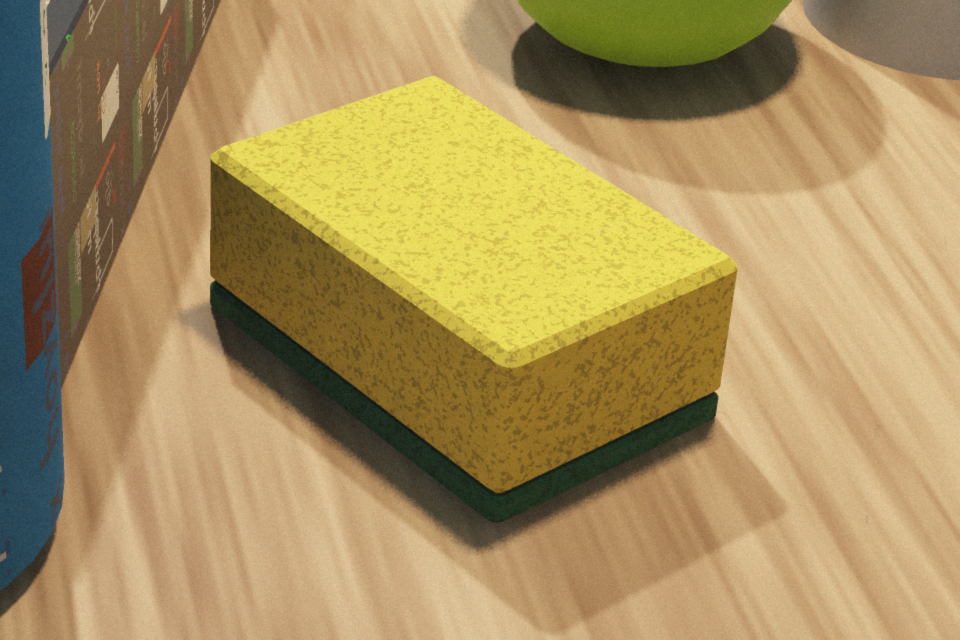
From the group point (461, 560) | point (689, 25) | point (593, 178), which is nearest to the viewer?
point (461, 560)

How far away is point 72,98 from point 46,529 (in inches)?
3.29

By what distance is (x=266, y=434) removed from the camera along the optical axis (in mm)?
453

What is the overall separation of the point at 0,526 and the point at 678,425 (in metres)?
0.134

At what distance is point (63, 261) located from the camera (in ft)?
1.477

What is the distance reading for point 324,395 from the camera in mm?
465

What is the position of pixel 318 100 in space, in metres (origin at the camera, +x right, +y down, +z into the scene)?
(-0.038, -0.052, 0.565)

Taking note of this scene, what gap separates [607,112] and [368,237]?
140mm

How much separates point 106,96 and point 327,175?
1.94 inches

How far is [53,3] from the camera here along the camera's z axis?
44.5cm

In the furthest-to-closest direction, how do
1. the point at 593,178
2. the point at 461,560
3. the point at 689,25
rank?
the point at 689,25, the point at 593,178, the point at 461,560

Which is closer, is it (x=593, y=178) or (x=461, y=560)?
(x=461, y=560)

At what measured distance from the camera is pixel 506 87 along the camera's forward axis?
57.7 centimetres

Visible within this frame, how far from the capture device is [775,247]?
52.3 centimetres

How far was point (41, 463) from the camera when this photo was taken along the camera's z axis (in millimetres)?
403

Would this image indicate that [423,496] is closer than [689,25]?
Yes

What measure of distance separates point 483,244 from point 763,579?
3.18 inches

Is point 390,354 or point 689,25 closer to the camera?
point 390,354

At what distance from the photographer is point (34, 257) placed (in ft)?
1.251

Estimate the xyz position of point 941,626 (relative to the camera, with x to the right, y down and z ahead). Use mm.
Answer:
(81, 54, 419)

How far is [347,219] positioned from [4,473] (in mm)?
90

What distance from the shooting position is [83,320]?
0.475 metres

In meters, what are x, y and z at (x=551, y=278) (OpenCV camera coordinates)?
(0.013, -0.008, 0.436)
